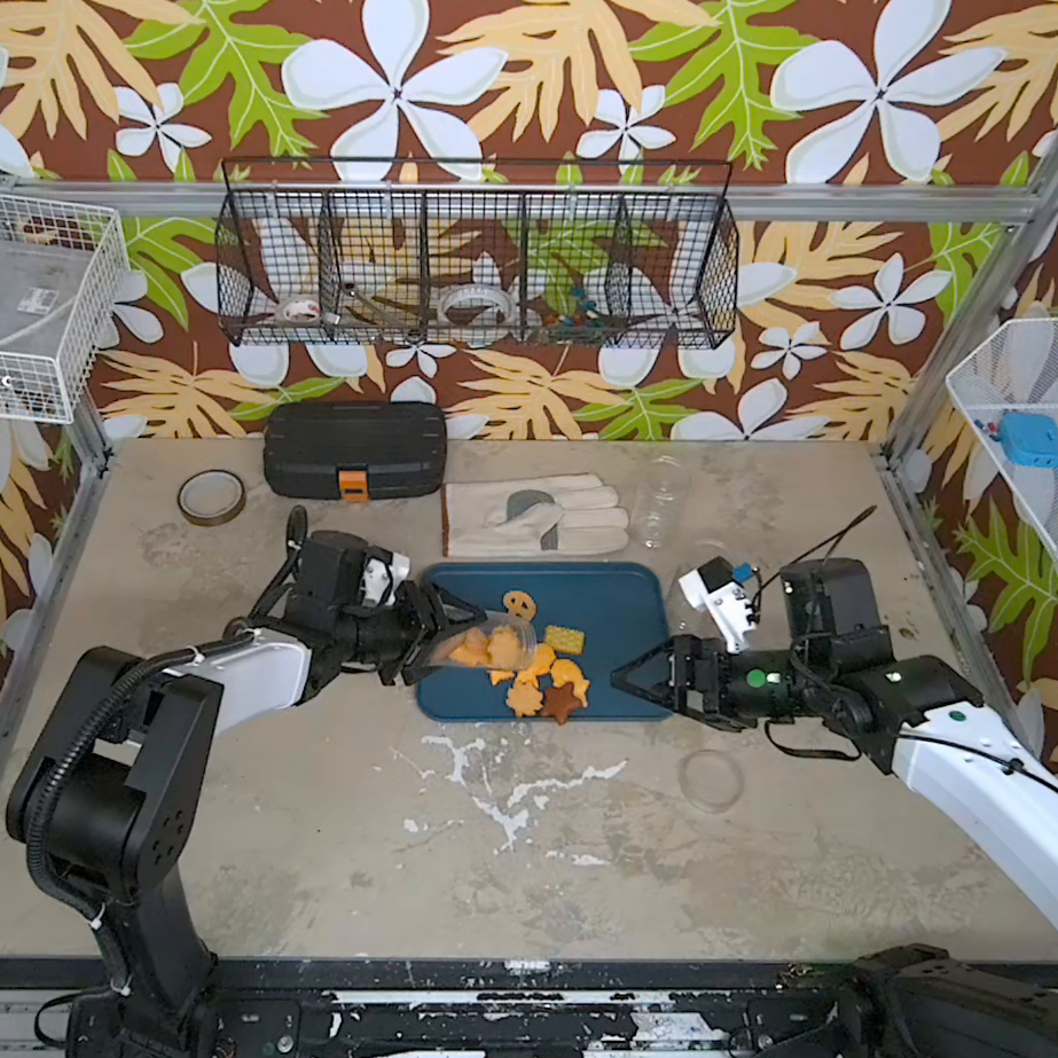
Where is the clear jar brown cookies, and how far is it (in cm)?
(658, 511), 111.5 cm
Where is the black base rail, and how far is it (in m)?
(527, 1027), 0.771 m
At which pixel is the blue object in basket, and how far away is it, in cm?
(1031, 439), 87.8 cm
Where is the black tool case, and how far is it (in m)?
(343, 452), 1.156 m
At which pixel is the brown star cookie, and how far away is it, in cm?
(563, 702), 95.4 cm
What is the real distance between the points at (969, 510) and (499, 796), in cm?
74.1
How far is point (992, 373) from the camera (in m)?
1.070
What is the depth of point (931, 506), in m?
1.214
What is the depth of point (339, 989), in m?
0.793
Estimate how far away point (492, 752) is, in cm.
94.0
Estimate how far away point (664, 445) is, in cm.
126.2
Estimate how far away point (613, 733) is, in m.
0.954
